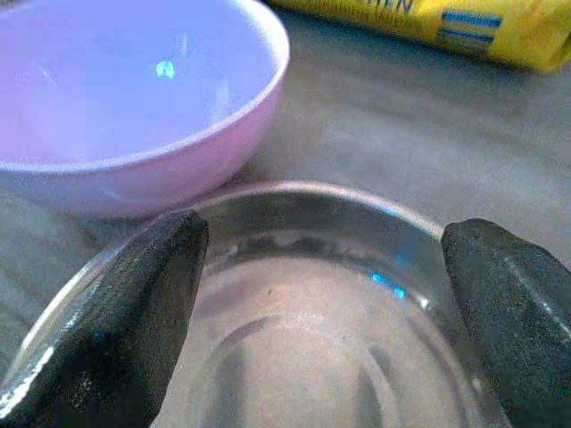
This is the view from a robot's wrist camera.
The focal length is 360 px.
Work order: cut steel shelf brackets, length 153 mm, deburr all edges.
Compute the norm of the vector from the point at [303, 357] to the spot at [415, 358]. Use cm. Answer in JSON.
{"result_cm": 3.6}
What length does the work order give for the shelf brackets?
The brackets are to be 153 mm long.
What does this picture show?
It shows a close-up of a shiny metal dish between two dark gripper fingers, with a light purple bowl and a yellow package nearby.
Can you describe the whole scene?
A round, shiny metal dish sits on a grey surface, with dark gripper fingers on either side of the view. A light purple bowl is at the upper left. Part of a yellow package with dark lettering and a blue patch shows along the top edge.
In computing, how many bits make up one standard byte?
Eight bits
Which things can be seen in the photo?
A metal dish, a light purple bowl, part of a yellow package, two dark gripper fingers and a grey surface.
